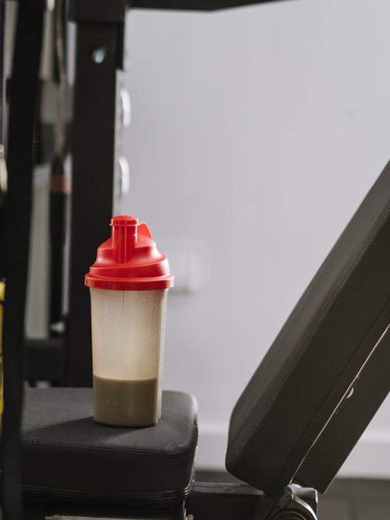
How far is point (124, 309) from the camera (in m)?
2.306
